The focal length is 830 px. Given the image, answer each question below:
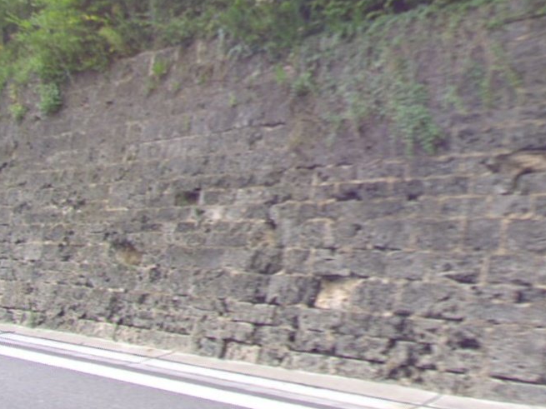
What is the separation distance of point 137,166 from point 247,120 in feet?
7.60

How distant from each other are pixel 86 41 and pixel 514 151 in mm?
8416

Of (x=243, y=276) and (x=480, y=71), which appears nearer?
(x=480, y=71)

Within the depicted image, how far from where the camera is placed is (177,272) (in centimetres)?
1018

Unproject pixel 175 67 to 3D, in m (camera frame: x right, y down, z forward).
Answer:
(-1.25, -1.76, 11.41)

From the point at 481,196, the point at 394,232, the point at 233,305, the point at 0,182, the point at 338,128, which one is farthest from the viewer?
the point at 0,182

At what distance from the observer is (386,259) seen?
7.65 m

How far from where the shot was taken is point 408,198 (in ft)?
24.9

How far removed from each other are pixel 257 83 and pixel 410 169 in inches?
113

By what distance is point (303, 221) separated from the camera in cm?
865

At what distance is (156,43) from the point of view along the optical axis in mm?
12105

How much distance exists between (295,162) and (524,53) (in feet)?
9.54

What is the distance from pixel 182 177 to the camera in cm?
1070

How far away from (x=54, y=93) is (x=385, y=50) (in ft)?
24.1

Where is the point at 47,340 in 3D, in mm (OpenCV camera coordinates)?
(-2880, 1730, 11510)

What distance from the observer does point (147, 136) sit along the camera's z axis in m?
11.6

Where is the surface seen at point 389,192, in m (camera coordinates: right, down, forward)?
(1.11, -0.11, 7.80)

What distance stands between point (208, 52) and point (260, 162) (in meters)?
2.13

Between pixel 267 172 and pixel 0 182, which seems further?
pixel 0 182

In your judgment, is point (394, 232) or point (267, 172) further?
point (267, 172)

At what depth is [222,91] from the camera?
34.6ft

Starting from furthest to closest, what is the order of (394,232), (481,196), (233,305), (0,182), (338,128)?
(0,182)
(233,305)
(338,128)
(394,232)
(481,196)

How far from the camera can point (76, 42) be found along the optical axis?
1345cm
